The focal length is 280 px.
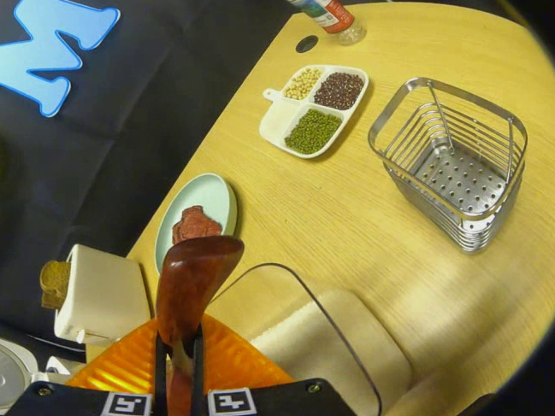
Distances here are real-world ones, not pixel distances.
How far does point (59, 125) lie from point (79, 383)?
69.0 cm

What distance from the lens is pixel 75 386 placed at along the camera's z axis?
1.98 inches

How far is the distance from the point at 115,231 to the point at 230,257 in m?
0.764

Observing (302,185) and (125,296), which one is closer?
(302,185)

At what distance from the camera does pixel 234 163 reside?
0.488 meters

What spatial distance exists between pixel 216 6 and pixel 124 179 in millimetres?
593

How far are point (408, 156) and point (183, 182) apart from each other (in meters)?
0.512

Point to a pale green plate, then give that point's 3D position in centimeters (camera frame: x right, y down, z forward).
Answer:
(217, 197), at (-10.1, -2.0, 45.8)

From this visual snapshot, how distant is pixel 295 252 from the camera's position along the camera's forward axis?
1.061ft

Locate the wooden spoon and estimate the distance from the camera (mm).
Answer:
(196, 274), 90 mm

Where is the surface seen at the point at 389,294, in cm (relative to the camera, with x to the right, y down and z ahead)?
(10.9, 8.5, 22.7)

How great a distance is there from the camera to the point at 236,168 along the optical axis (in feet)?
1.570

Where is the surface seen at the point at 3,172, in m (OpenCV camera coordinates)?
(-0.694, -0.108, 0.441)

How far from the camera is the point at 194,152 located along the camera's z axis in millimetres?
689

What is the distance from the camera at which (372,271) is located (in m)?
0.250

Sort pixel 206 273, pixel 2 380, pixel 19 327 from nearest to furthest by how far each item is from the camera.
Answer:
pixel 206 273 → pixel 2 380 → pixel 19 327

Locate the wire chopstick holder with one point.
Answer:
[452,163]

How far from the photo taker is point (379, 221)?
0.874 ft

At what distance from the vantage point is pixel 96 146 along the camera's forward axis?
55.5cm

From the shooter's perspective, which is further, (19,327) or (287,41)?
(19,327)
